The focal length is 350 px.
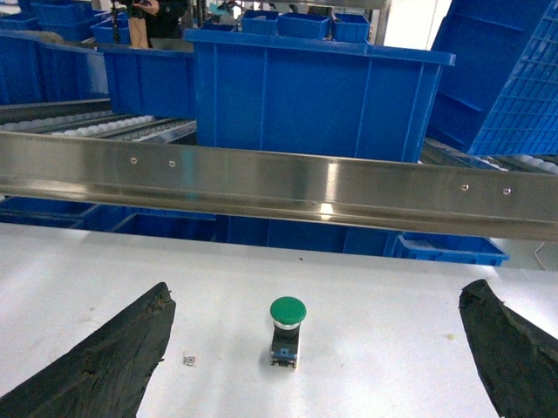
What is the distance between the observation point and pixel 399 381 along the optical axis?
38.8 centimetres

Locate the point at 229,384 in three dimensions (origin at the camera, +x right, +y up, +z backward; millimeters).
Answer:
(-60, -176, -372)

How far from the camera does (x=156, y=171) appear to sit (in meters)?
0.50

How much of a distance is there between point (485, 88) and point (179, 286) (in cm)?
58.1

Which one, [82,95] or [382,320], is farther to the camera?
[82,95]

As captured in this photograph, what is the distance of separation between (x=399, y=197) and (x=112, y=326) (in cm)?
45.0

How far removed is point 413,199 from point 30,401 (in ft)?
1.58

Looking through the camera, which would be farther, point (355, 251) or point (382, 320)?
point (355, 251)

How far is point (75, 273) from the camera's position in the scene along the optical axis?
20.06 inches

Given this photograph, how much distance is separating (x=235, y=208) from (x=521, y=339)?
1.483ft

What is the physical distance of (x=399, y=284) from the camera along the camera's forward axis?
531 mm

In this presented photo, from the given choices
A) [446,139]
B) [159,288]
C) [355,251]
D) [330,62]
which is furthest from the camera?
[355,251]

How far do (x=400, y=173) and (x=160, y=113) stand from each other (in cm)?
72.6

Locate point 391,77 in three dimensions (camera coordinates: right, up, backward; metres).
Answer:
(0.133, 0.179, -0.451)

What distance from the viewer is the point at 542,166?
0.70 meters

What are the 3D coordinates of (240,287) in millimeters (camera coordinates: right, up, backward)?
(-66, -100, -499)

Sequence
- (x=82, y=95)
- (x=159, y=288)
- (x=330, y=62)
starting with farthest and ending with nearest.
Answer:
(x=82, y=95)
(x=330, y=62)
(x=159, y=288)

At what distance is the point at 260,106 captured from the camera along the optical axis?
474mm

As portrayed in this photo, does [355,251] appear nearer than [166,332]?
No

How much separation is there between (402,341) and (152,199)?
393 millimetres

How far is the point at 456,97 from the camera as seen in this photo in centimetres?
64.8

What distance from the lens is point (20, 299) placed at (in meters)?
0.46

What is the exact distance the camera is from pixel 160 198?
516 mm
